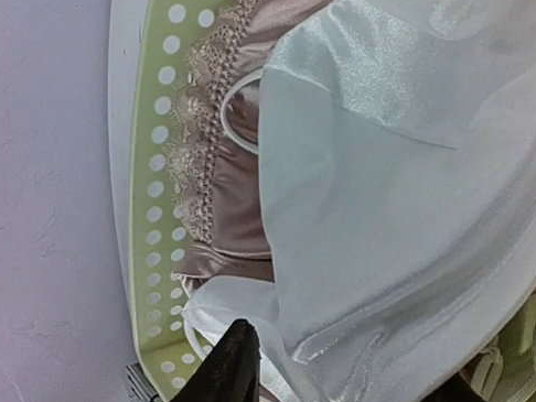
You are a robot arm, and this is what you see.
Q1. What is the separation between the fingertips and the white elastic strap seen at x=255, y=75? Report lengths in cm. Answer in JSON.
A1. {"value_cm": 10.4}

